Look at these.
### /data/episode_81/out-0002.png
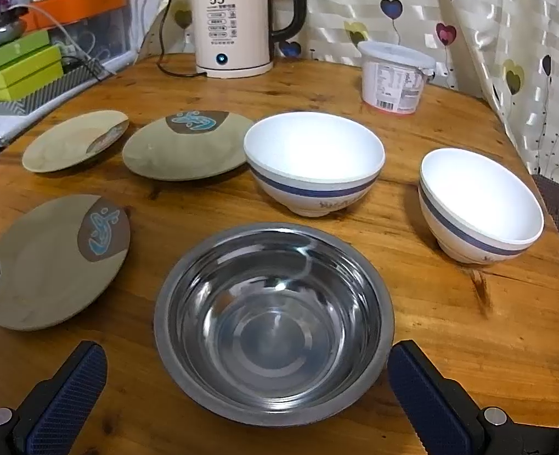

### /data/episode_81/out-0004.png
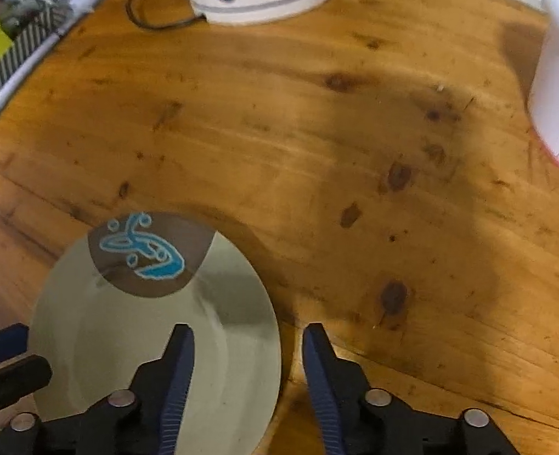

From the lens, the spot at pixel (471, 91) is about 0.194 m away.
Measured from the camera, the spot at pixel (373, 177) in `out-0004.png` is 0.180 m away.
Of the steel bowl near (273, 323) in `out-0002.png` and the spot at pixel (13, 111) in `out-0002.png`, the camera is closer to the steel bowl near (273, 323) in `out-0002.png`.
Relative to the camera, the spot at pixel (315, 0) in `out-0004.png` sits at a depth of 0.246 m.
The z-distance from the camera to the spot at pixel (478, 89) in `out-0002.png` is 0.594 m.
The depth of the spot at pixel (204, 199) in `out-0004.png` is 0.191 m.
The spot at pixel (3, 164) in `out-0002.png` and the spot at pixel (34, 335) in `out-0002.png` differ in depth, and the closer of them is the spot at pixel (34, 335) in `out-0002.png`.
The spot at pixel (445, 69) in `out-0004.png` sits 0.204 m from the camera.
